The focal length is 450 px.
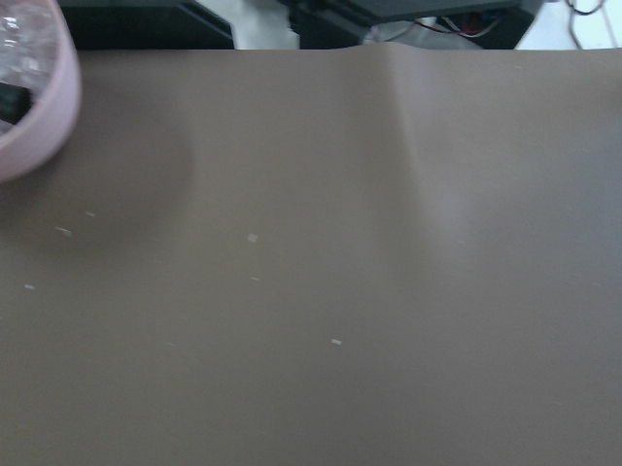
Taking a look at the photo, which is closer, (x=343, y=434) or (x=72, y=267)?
(x=343, y=434)

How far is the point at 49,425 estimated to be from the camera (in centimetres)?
35.6

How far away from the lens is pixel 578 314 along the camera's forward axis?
40.2cm

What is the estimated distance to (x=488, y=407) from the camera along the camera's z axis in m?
0.37

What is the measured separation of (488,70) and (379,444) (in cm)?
38.8

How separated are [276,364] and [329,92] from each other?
10.79 inches

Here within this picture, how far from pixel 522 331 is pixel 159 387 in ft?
1.02

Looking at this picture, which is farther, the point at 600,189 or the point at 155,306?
the point at 600,189

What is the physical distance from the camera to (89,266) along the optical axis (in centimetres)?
39.9

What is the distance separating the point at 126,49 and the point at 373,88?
0.26 meters

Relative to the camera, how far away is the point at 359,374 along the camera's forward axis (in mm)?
378

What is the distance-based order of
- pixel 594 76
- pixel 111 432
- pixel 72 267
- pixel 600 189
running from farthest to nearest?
1. pixel 594 76
2. pixel 600 189
3. pixel 72 267
4. pixel 111 432

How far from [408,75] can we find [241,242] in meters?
0.25

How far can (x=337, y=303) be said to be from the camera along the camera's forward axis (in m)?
0.40

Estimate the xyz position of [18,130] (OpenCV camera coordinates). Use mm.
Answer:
(-216, -78, 333)

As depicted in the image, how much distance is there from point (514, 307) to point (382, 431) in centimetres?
15.9

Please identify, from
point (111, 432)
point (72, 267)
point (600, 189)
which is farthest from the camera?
point (600, 189)

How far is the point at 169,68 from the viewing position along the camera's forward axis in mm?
467

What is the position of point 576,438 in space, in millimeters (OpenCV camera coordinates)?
(217, 166, 368)

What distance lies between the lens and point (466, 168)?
44.4 cm

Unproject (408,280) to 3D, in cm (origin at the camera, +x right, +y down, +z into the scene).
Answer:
(8.7, 4.0, 40.6)

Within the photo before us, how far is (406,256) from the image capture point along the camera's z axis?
412mm

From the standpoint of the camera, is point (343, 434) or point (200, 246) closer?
point (343, 434)
